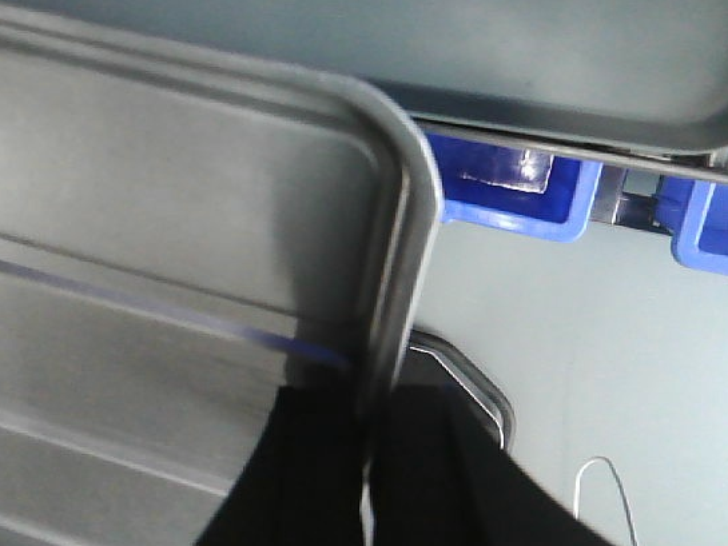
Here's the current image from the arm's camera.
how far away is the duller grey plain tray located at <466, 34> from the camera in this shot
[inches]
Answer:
around 9 in
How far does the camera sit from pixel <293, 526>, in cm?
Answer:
around 8 cm
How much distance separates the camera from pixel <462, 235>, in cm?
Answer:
around 102 cm
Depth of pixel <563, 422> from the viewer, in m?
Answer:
around 0.93 m
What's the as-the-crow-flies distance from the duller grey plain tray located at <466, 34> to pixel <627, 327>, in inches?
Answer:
around 31 in
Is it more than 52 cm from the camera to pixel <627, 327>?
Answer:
yes
